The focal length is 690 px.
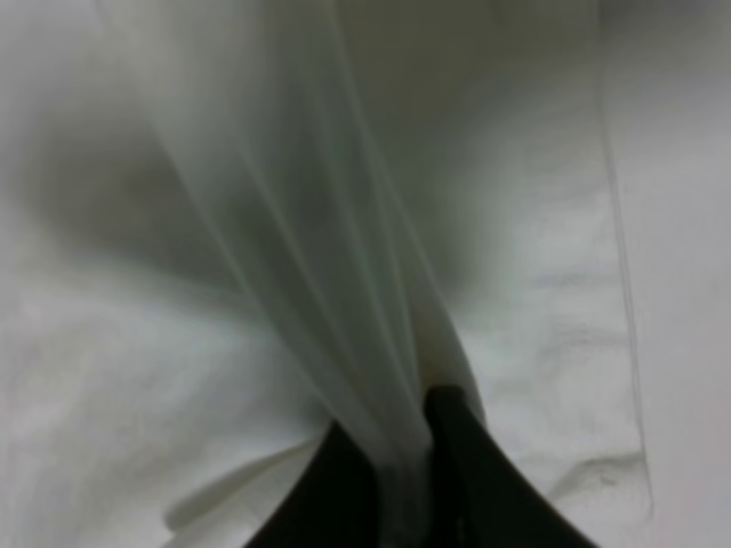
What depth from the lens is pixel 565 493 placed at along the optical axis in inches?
8.01

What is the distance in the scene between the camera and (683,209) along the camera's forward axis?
179 millimetres

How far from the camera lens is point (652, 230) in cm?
18.0

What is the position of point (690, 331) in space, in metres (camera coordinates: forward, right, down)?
(0.191, 0.088, 0.017)

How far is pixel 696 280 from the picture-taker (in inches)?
7.32

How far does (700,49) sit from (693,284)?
60 millimetres

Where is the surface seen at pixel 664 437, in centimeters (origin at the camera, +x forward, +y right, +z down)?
(20.2, 8.6, 4.8)

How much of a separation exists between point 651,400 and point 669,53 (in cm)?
9.4

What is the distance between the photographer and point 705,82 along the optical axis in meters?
0.168

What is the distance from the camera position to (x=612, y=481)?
202mm

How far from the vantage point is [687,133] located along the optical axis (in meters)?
0.172

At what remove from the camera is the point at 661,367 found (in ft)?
0.635

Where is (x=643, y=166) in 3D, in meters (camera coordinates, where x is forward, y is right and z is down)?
(0.174, 0.069, -0.026)

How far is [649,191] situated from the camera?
0.580ft
